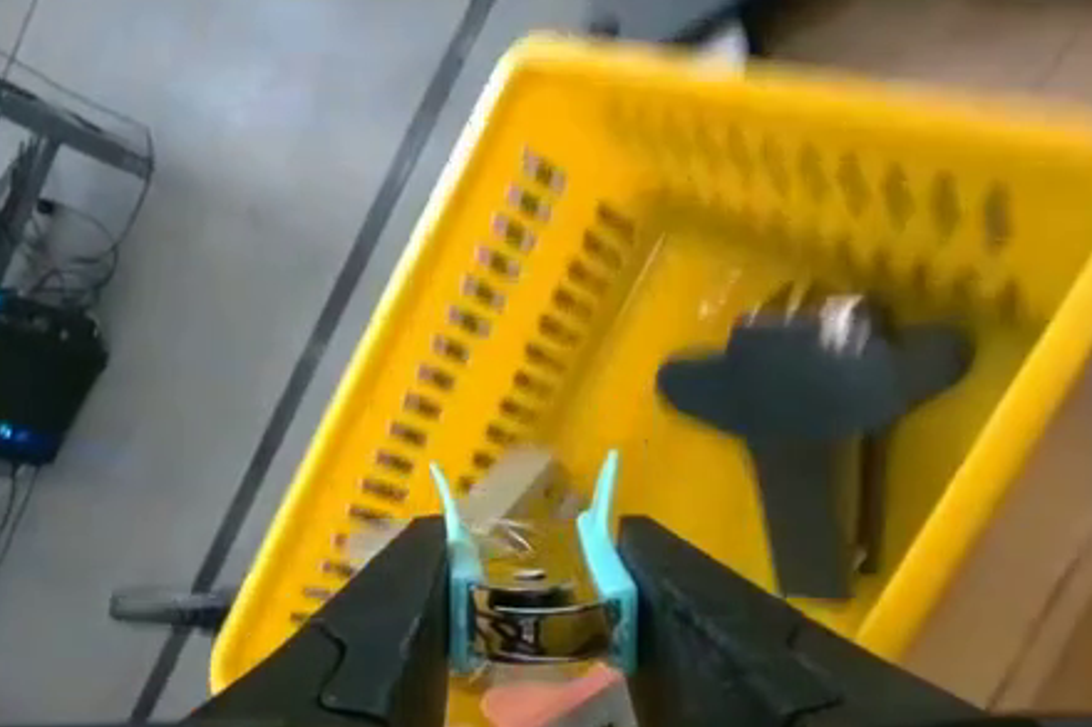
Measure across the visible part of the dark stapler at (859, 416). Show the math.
Real size ≈ 4.1 cm
Edges: (758, 478), (970, 349)
Size in pixels = √((970 - 758)² + (478 - 349)²) = 248 px
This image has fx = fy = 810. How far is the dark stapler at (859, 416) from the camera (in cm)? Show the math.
Distance = focal length × real size / size in pixels = 810 × 4.1 / 248 = 13.4 cm
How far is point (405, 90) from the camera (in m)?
1.765
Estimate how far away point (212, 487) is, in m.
1.932
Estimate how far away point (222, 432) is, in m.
1.961
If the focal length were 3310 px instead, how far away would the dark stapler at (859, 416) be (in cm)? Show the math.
Distance = focal length × real size / size in pixels = 3310 × 4.1 / 248 = 54.7 cm
